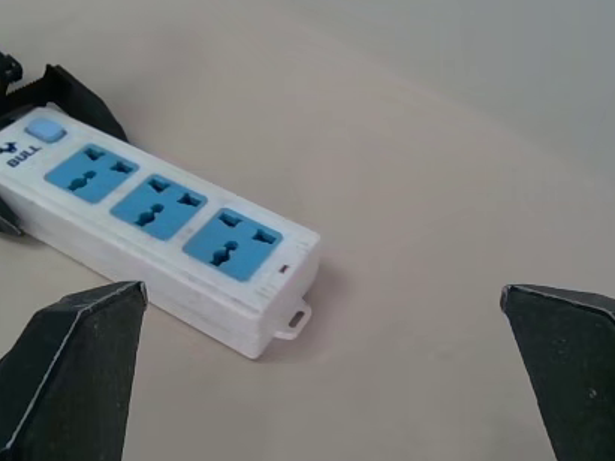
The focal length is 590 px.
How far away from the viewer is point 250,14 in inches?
17.80

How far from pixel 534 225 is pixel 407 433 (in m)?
0.15

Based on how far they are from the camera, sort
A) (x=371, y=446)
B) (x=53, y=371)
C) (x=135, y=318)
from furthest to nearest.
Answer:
(x=371, y=446)
(x=135, y=318)
(x=53, y=371)

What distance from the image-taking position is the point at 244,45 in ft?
1.38

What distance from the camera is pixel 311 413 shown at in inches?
9.23

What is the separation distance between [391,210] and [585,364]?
0.785 ft

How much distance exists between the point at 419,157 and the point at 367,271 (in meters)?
0.10

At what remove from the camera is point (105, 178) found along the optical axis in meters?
0.27

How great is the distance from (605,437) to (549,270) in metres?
0.24

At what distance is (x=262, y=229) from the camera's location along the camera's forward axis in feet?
0.83

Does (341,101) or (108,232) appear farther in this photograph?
(341,101)

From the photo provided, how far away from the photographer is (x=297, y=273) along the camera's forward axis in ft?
0.80

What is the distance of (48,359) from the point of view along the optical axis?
6.6 cm

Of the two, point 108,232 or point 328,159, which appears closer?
point 108,232

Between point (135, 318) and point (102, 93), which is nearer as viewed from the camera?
point (135, 318)

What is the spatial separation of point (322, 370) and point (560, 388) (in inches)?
6.60

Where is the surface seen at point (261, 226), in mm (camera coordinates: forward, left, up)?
(254, 20, 2)

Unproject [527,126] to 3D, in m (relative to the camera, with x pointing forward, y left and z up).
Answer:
(0.383, -0.139, 0.066)

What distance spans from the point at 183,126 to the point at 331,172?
0.311 feet

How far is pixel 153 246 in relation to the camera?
24.2 centimetres

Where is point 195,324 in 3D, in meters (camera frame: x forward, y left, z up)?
(0.253, 0.049, -0.040)

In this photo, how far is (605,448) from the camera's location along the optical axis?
0.252 ft

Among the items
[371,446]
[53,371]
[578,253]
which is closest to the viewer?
[53,371]
